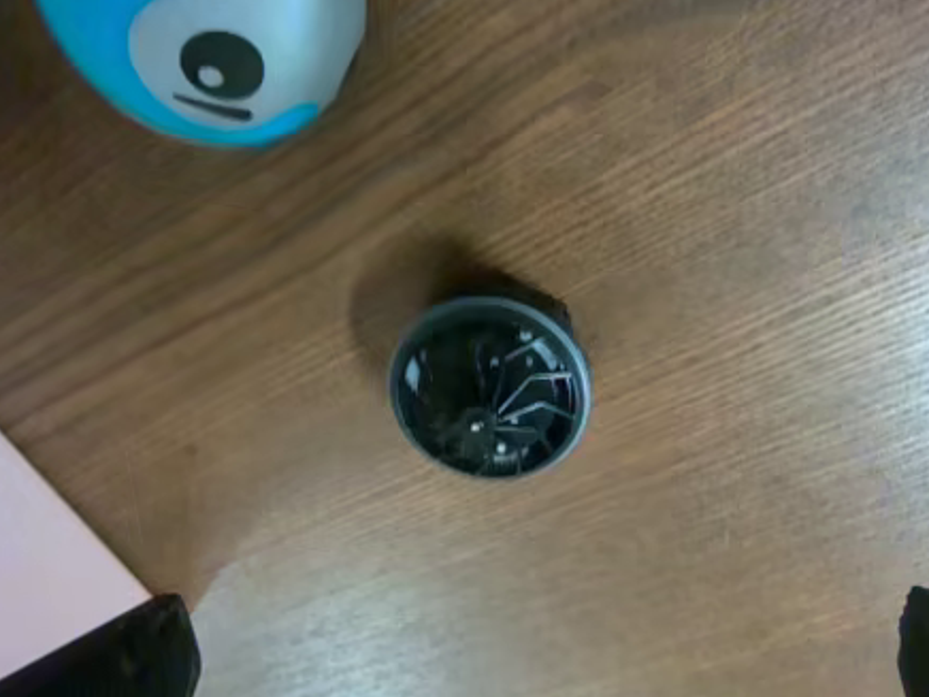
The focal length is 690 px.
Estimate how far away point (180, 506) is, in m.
0.237
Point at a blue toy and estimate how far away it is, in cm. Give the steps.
Location: (220, 69)
Edges: (82, 71), (346, 71)
Span in pixels = 346 - 82 = 264 px
True span ≈ 4.8 cm
Depth = focal length × true span / span in pixels = 690 × 4.8 / 264 = 12.5 cm
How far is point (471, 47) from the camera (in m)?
0.165
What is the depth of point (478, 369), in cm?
17.3
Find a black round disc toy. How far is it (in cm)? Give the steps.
Location: (489, 378)
Edges: (390, 387), (589, 387)
Span in pixels = 589 - 390 = 199 px
True span ≈ 5.1 cm
Depth = focal length × true span / span in pixels = 690 × 5.1 / 199 = 17.7 cm
